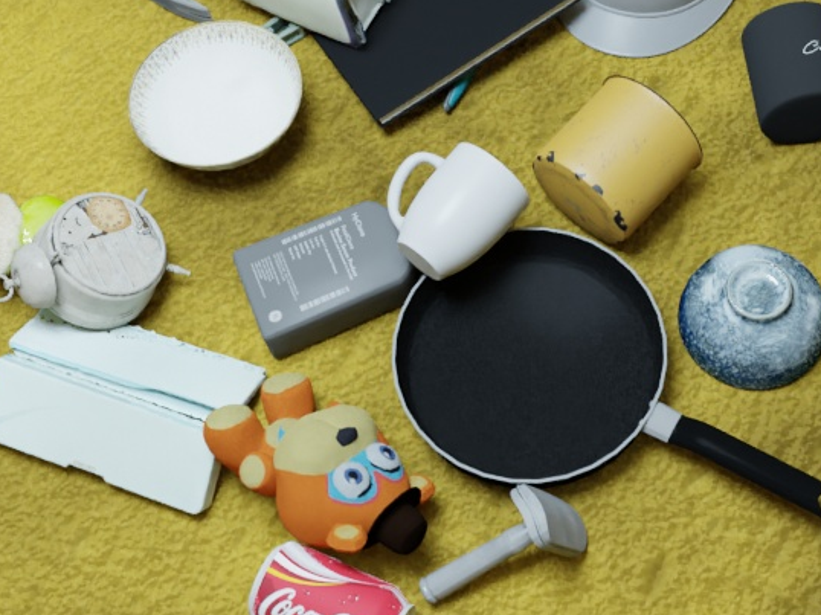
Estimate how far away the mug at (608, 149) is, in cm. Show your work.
Opposite edges: (671, 104), (566, 216)
Real size across the view ≈ 12.1 cm
Size in pixels = √((671 - 566)² + (216 - 104)²) = 154 px
Focal length ≈ 1400 px
Depth = focal length × real size / size in pixels = 1400 × 12.1 / 154 = 110.0 cm
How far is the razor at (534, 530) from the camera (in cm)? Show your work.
Opposite edges: (419, 585), (586, 529)
Real size across the view ≈ 12.4 cm
Size in pixels = √((586 - 419)² + (585 - 529)²) = 176 px
Depth = focal length × real size / size in pixels = 1400 × 12.4 / 176 = 98.6 cm
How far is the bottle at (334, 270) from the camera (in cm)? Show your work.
Opposite edges: (248, 299), (398, 235)
Real size across the view ≈ 12.9 cm
Size in pixels = √((398 - 248)² + (299 - 235)²) = 163 px
Depth = focal length × real size / size in pixels = 1400 × 12.9 / 163 = 110.8 cm
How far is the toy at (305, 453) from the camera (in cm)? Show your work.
Opposite edges: (261, 386), (419, 545)
Real size across the view ≈ 16.1 cm
Size in pixels = √((419 - 261)² + (545 - 386)²) = 224 px
Depth = focal length × real size / size in pixels = 1400 × 16.1 / 224 = 100.6 cm
